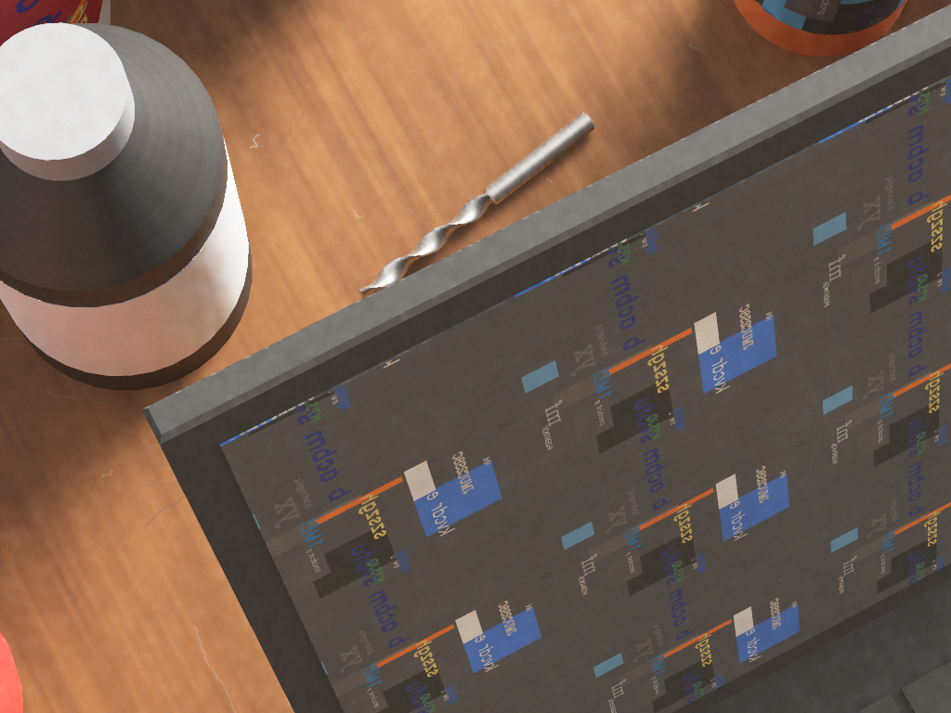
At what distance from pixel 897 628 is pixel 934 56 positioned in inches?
8.09

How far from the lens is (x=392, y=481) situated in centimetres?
44.7

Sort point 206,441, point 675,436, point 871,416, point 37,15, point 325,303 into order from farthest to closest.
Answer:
point 325,303, point 37,15, point 871,416, point 675,436, point 206,441

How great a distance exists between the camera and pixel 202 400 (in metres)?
0.409

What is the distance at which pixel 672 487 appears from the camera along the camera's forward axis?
0.497 m

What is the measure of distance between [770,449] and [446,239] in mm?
149

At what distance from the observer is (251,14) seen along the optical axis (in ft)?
2.116

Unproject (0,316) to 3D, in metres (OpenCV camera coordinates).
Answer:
(-0.121, -0.010, 0.623)

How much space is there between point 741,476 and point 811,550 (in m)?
0.049

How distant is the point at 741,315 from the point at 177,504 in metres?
0.200

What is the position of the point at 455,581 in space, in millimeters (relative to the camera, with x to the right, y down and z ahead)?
(-4, 44, 485)

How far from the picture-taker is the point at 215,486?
423 millimetres

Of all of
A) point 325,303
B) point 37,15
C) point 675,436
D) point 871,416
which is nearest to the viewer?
point 675,436

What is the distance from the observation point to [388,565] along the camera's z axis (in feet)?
1.537

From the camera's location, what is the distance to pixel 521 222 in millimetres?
419

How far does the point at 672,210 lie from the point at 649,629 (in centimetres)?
14.4

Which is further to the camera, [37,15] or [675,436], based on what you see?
[37,15]

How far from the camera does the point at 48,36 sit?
506 mm

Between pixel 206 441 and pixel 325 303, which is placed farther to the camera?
pixel 325 303

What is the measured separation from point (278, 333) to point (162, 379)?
32mm

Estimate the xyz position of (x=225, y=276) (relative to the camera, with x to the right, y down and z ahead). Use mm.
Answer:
(-59, -19, 583)

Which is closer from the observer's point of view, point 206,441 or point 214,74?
point 206,441

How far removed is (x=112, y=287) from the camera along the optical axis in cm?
53.4
